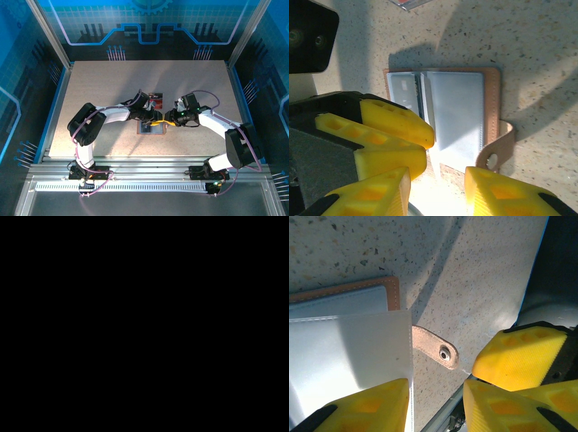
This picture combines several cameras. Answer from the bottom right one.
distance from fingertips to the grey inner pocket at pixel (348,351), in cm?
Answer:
5.3 cm
